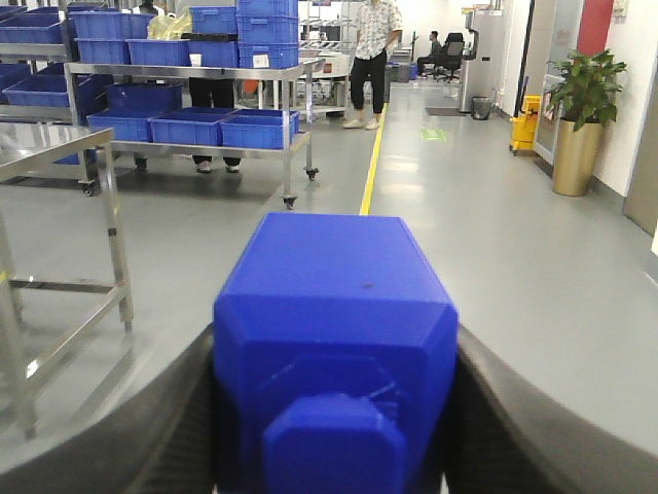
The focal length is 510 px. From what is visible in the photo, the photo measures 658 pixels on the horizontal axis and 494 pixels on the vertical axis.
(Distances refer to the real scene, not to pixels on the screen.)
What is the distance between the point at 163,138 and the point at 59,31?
0.96 meters

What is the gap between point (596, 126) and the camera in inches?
140.07

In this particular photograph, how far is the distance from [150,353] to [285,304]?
1.91 meters

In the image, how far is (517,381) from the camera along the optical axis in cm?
9.2

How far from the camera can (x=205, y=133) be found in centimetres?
328.4

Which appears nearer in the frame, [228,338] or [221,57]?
[228,338]

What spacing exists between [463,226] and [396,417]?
3139mm

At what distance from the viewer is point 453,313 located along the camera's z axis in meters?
0.10

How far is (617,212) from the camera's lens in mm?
3451

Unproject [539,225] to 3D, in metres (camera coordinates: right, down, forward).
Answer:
(1.292, -0.031, 3.169)

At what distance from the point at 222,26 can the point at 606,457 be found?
11.455 ft

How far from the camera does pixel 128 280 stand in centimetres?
193.7

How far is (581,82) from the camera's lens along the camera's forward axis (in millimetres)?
3477

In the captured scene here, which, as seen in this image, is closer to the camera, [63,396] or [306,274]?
[306,274]

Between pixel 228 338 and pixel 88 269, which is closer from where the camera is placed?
pixel 228 338

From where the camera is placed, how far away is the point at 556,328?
2061mm

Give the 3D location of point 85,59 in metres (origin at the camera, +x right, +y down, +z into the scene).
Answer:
(-1.575, -1.108, 3.301)

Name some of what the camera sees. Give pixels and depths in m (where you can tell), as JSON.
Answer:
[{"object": "steel table", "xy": [50, 138], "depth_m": 1.568}, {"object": "person", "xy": [369, 46]}]
